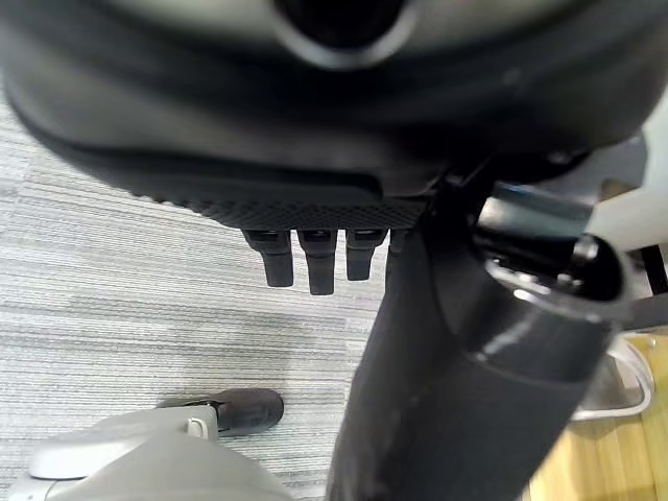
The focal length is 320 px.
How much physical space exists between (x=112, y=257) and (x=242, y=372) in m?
0.275

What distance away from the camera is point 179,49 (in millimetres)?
40

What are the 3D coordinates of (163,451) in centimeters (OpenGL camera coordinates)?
(-10.8, -10.9, -18.4)

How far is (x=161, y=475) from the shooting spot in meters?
0.151

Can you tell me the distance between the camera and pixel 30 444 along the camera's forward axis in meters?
0.429

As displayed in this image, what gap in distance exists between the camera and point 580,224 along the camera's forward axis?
5.5 cm

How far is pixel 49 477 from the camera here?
0.239 m

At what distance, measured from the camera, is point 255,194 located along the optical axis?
65mm

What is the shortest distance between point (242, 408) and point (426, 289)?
1.656 feet

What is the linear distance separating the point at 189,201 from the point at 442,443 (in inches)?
2.82

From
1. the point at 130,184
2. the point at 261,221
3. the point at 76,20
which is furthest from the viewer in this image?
the point at 261,221

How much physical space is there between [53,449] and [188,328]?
0.263 meters

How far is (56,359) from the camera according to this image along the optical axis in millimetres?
456

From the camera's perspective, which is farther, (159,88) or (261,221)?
(261,221)

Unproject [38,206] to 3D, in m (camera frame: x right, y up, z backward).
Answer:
(-0.479, 0.089, -0.482)

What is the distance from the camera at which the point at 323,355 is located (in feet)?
1.851

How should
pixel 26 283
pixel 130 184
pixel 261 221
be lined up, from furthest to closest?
pixel 26 283
pixel 261 221
pixel 130 184

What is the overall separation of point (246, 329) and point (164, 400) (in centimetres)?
15.6

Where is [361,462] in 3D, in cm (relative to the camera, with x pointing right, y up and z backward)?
(0.3, -5.2, -8.2)

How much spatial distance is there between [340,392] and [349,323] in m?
0.123

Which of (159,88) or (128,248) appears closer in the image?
(159,88)

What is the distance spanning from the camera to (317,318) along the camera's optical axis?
0.572 metres

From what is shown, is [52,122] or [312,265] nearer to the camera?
[52,122]
